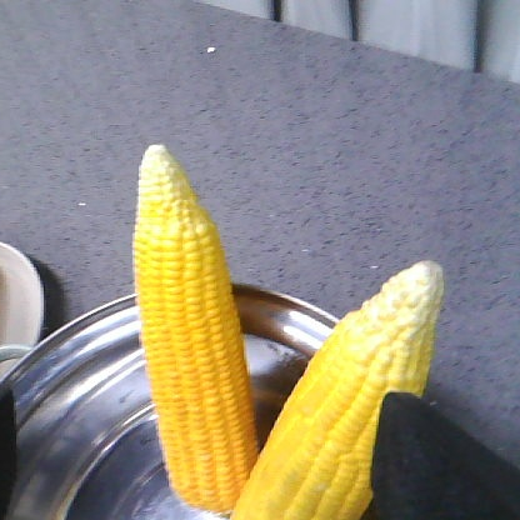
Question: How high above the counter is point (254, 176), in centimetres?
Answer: 0.0 centimetres.

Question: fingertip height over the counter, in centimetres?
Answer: 27.1 centimetres.

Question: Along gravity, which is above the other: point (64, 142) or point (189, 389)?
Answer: Point (189, 389).

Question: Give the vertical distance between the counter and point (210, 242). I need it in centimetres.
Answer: 18.5 centimetres.

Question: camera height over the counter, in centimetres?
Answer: 38.3 centimetres.

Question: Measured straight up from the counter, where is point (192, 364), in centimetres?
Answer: 15.4 centimetres.

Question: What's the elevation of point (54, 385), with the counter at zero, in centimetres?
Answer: 12.7 centimetres.

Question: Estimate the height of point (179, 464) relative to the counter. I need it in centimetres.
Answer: 11.0 centimetres.

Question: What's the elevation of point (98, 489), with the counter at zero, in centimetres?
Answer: 7.4 centimetres.

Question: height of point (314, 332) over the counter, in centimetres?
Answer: 12.9 centimetres.

